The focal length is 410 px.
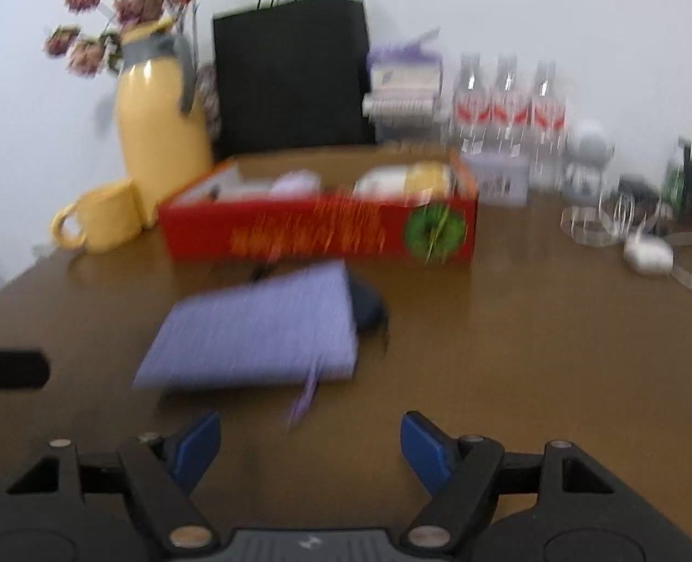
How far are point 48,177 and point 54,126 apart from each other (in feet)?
0.565

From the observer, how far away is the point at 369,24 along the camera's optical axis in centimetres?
59.0

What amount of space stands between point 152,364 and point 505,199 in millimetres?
502

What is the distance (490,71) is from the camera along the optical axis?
0.571 m

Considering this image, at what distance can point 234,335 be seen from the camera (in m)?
0.252

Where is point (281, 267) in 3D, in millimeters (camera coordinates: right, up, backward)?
(-62, 13, -389)

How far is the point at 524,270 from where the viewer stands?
0.366 meters

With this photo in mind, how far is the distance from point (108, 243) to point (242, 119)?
0.975 ft

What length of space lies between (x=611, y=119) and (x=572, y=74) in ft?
0.325

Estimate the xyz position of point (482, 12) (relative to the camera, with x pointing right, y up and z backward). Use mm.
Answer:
(229, 442, -531)

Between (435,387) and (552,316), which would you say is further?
(552,316)

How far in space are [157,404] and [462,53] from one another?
64.4 centimetres

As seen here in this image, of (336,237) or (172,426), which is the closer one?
(172,426)

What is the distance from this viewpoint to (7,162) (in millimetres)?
965

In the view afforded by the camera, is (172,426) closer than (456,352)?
Yes

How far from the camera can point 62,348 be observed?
0.976ft

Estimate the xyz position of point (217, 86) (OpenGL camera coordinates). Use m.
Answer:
(-0.209, 0.336, -0.609)

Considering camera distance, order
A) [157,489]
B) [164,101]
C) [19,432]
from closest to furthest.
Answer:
[157,489] → [19,432] → [164,101]

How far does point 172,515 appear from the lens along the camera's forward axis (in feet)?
0.182

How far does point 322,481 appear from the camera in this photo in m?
0.183

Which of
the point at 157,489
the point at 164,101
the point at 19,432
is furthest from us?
the point at 164,101

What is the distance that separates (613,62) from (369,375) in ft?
2.172

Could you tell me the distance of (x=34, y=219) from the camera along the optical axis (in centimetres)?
105.1
